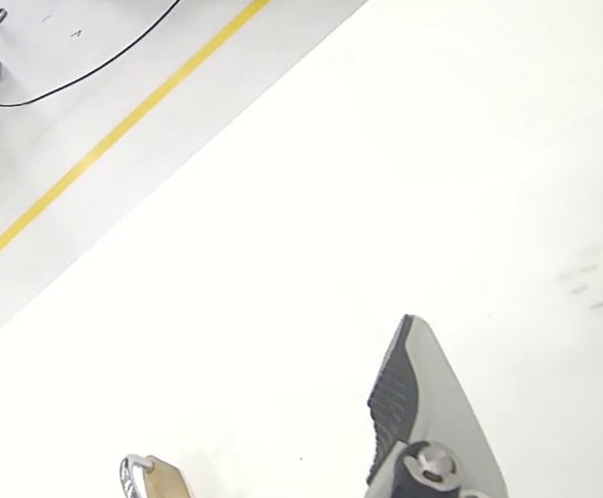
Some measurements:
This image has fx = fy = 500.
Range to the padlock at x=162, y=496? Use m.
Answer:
That's 0.246 metres.
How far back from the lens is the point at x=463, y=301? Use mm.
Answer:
It's roughly 296 millimetres from the lens.
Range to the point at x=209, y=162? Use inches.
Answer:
17.4 inches or so.
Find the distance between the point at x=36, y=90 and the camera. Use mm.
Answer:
Estimated at 2431 millimetres.
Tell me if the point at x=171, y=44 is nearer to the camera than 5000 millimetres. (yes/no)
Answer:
yes
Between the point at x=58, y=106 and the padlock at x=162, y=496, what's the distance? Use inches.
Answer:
approx 93.2 inches
